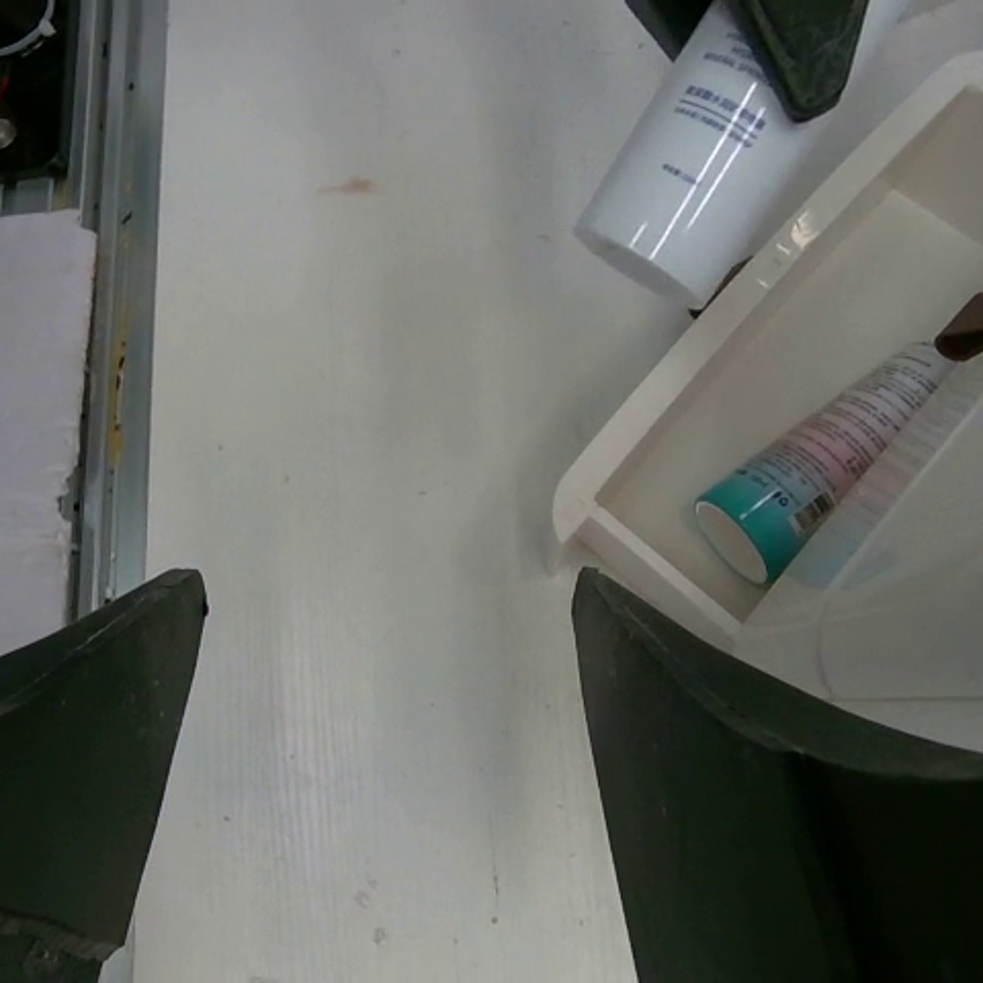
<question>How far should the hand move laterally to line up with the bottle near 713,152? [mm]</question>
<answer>82 mm right.</answer>
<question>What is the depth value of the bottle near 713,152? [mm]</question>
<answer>207 mm.</answer>
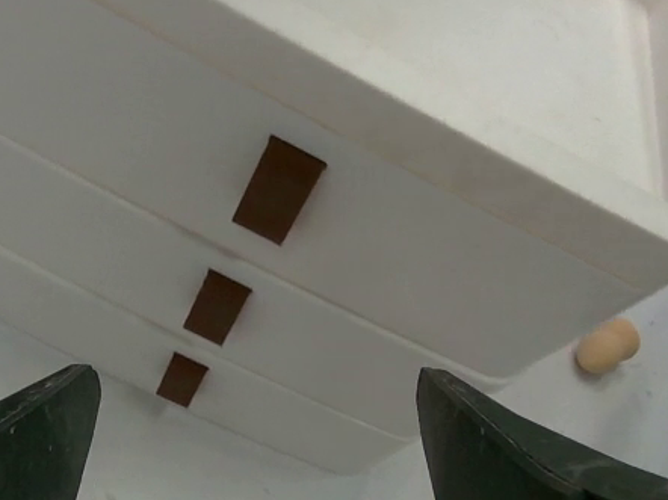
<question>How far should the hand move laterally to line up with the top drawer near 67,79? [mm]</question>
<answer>61 mm left.</answer>
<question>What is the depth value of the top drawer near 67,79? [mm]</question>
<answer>184 mm.</answer>
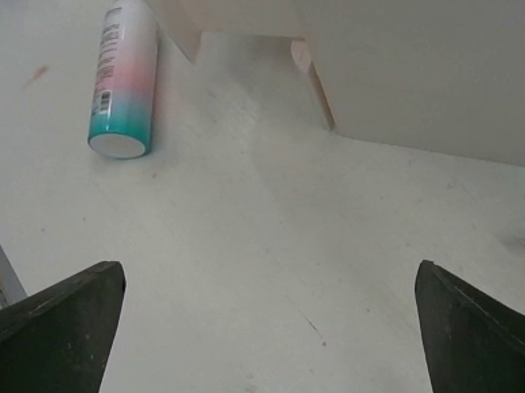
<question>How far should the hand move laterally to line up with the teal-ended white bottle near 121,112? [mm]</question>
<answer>119 mm left.</answer>
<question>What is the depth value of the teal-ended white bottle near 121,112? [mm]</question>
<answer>385 mm.</answer>
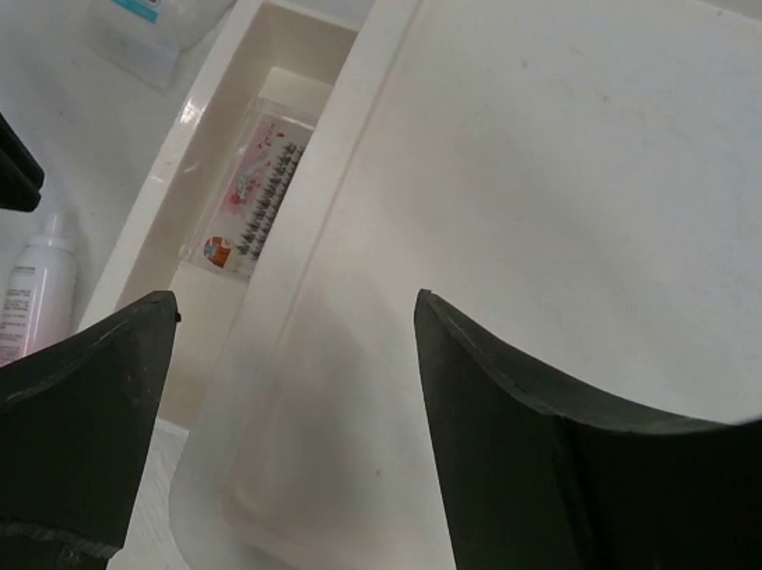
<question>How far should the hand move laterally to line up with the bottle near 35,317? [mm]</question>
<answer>190 mm left.</answer>
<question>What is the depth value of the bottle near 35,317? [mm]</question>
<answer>376 mm.</answer>
